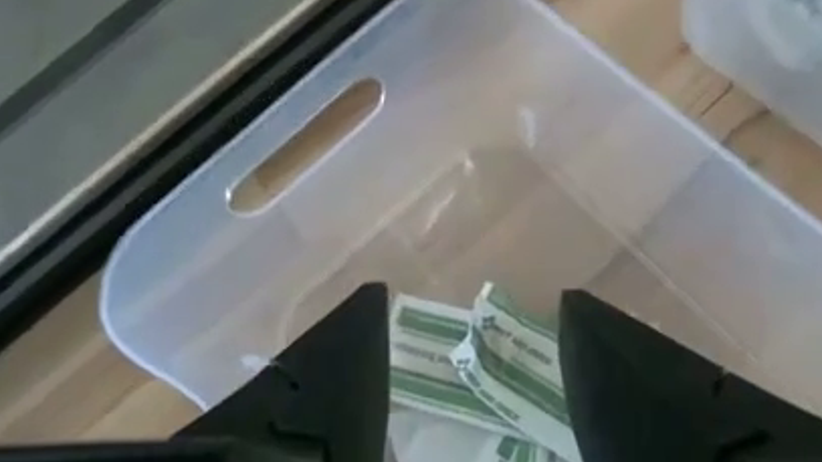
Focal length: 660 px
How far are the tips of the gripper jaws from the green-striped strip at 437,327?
The gap is 11 cm.
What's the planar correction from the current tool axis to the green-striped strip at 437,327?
Move 1 cm to the left and 6 cm down.
